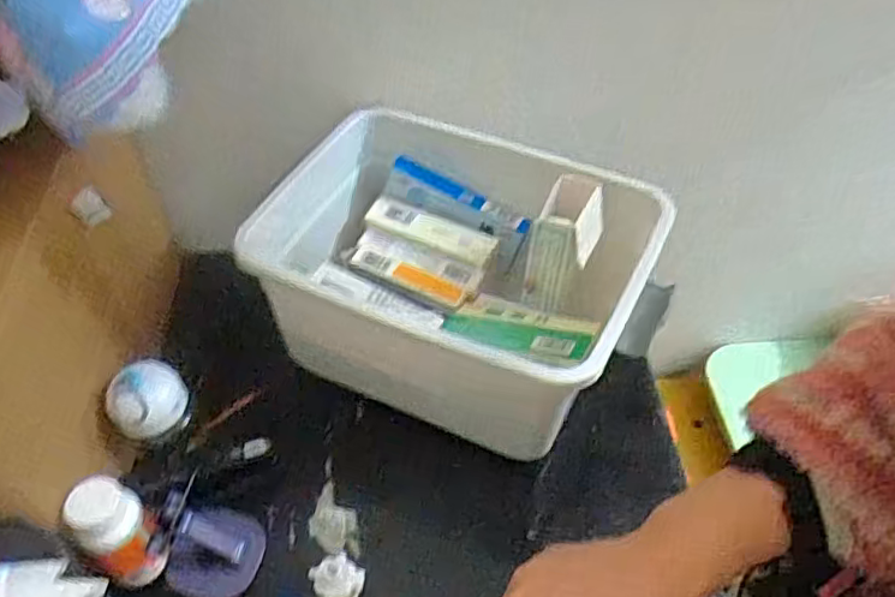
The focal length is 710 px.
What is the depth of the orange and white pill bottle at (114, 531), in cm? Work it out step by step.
Edges: (75, 485), (158, 577)
Physical size ≈ 10.2 cm
Size in pixels = sqrt((158 - 75)^2 + (577 - 485)^2) = 124 px
Depth = focal length * physical size / size in pixels = 710 * 10.2 / 124 = 58.4 cm
